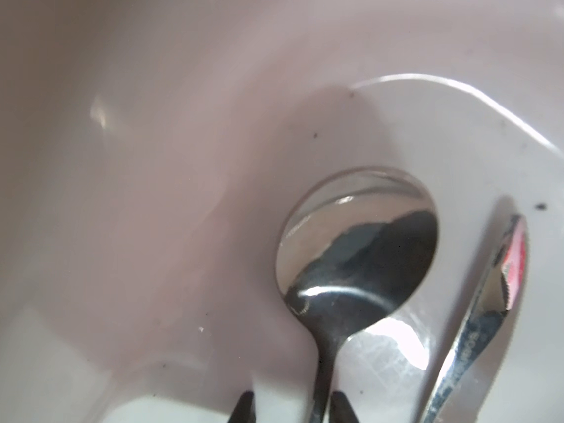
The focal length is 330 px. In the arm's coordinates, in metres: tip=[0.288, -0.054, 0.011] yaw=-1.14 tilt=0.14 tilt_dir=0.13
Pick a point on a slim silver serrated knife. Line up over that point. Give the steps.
Slim silver serrated knife: pixel (475, 356)
Spot straight below the gripper: (291, 397)
Offset right in the picture ≈ 0.052 m
Offset up in the picture ≈ 0.012 m
Picture right, in the arm's axes = (cos(yaw), sin(yaw)) = (cos(-1.14), sin(-1.14)) = (0.418, -0.909)
Picture up, in the arm's axes = (-sin(yaw), cos(yaw)) = (0.909, 0.418)
Move = offset right · picture right + offset up · picture up = 0.052 · (0.418, -0.909) + 0.012 · (0.909, 0.418) = (0.033, -0.042) m
Target = tip + move = (0.288, -0.054) + (0.033, -0.042) = (0.321, -0.096) m
Length of the move = √(0.033² + (-0.042)²) = 0.053 m
Already lined up (within 0.02 m)? 0.053 ≥ 0.02, so no
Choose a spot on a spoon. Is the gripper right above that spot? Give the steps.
Spoon: pixel (343, 288)
Spot straight below the gripper: (291, 397)
Offset right in the picture ≈ 0.012 m
Offset up in the picture ≈ 0.036 m
Picture right, in the arm's axes = (cos(yaw), sin(yaw)) = (cos(-1.14), sin(-1.14)) = (0.418, -0.909)
Picture up, in the arm's axes = (-sin(yaw), cos(yaw)) = (0.909, 0.418)
Move = offset right · picture right + offset up · picture up = 0.012 · (0.418, -0.909) + 0.036 · (0.909, 0.418) = (0.038, 0.004) m
Target = tip + move = (0.288, -0.054) + (0.038, 0.004) = (0.326, -0.050) m
Length of the move = √(0.038² + 0.004²) = 0.038 m
Lined up (within 0.02 m)? 0.038 ≥ 0.02, so no
